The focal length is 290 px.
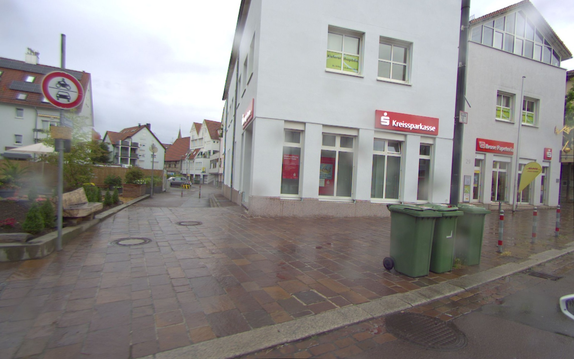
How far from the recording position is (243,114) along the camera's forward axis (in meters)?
12.0

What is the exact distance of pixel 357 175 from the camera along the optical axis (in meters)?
11.1

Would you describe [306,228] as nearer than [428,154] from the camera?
Yes

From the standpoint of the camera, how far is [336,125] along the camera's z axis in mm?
10927

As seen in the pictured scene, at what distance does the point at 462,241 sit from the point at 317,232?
5.84 m

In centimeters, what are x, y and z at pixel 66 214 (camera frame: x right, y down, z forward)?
(-482, 67, 637)

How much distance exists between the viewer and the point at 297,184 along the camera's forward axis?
1073 cm

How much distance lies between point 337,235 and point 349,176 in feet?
7.25

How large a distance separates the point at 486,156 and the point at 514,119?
10.2 ft

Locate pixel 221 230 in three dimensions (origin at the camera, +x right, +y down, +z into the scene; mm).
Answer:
(-1701, 1187, 7444)

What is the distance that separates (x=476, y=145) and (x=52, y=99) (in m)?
18.1

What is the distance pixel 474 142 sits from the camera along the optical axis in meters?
16.0

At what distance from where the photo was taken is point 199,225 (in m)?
7.79

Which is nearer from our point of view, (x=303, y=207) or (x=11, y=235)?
(x=11, y=235)

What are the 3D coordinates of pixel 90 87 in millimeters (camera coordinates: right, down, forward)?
(-3520, -1600, 5218)

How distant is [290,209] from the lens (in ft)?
34.1

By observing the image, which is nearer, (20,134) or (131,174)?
(131,174)

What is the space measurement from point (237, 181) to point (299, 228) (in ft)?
15.8

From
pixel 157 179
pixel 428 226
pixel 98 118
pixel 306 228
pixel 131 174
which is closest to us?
pixel 428 226

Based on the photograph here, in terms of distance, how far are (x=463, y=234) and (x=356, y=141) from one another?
20.6ft

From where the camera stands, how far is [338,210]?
35.9 ft

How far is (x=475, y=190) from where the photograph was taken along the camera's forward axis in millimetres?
16522

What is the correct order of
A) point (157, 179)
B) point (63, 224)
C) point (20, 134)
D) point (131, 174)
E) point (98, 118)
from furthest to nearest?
point (20, 134) → point (157, 179) → point (131, 174) → point (63, 224) → point (98, 118)
